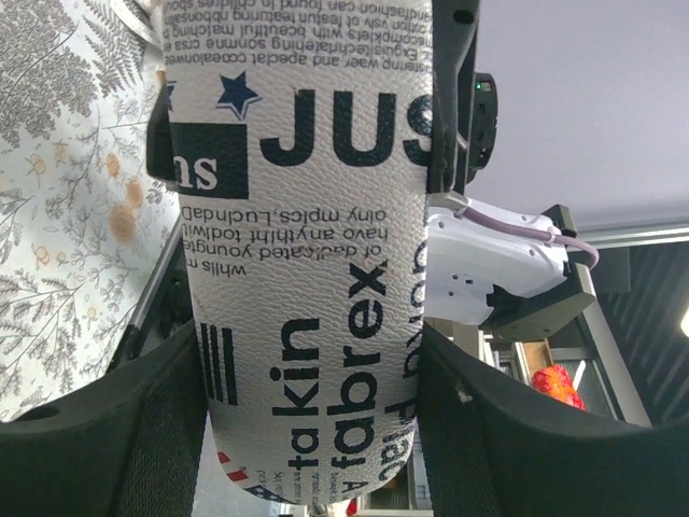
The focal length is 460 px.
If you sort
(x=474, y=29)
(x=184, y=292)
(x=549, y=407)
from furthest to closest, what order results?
(x=184, y=292) → (x=474, y=29) → (x=549, y=407)

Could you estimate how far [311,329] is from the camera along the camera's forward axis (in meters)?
0.11

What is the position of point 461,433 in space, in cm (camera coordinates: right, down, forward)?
(2.3, 3.5, 9.2)

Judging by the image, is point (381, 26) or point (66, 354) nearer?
point (381, 26)

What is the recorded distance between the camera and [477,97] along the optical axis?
10.02 inches

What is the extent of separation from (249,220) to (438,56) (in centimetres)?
8.7

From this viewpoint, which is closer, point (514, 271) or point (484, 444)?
point (484, 444)

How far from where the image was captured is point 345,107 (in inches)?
3.76

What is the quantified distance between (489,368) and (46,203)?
1.180ft

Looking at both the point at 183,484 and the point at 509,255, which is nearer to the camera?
the point at 183,484

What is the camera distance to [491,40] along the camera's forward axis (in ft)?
1.99

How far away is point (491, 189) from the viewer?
77.2 centimetres

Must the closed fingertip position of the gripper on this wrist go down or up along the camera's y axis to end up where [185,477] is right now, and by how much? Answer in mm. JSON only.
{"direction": "down", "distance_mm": 31}

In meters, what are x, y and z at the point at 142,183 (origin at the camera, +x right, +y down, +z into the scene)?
(-0.212, -0.078, 0.473)

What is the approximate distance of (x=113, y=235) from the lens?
41.6 centimetres

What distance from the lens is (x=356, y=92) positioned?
95 mm

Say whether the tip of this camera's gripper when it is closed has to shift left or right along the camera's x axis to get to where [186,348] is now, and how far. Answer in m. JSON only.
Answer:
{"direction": "left", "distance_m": 0.028}

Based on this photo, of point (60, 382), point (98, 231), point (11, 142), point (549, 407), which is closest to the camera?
point (549, 407)

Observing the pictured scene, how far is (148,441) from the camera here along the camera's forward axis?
0.269 feet

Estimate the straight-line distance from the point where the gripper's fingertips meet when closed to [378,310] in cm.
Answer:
4.2

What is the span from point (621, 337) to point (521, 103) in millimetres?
4021

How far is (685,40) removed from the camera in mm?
599

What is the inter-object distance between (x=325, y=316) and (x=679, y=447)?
7.4 centimetres

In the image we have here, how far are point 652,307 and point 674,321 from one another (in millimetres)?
227

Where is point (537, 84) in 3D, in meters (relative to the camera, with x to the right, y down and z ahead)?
(0.263, -0.238, 0.645)

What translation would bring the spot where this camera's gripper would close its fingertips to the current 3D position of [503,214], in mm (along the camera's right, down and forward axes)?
(142, -57, 246)

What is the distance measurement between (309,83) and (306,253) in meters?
0.04
